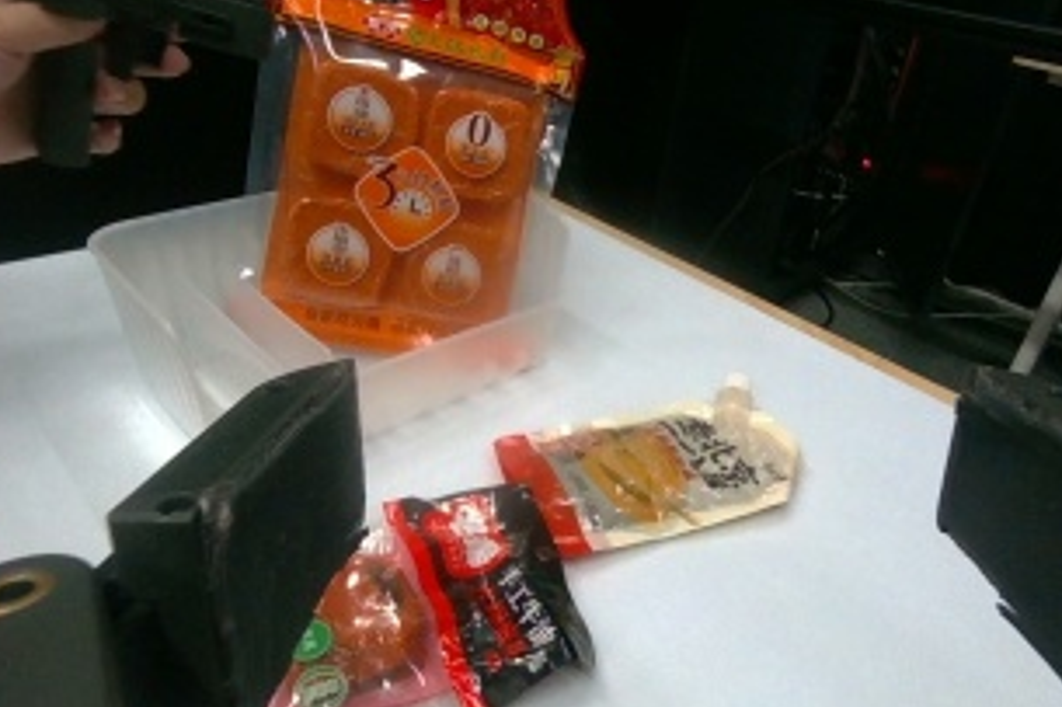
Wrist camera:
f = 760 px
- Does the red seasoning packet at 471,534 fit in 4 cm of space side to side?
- No.
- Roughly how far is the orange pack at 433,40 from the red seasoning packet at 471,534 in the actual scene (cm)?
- 28.8 cm.
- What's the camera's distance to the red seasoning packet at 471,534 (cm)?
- 34.4 cm.
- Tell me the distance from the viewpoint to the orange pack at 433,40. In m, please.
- 0.443 m.
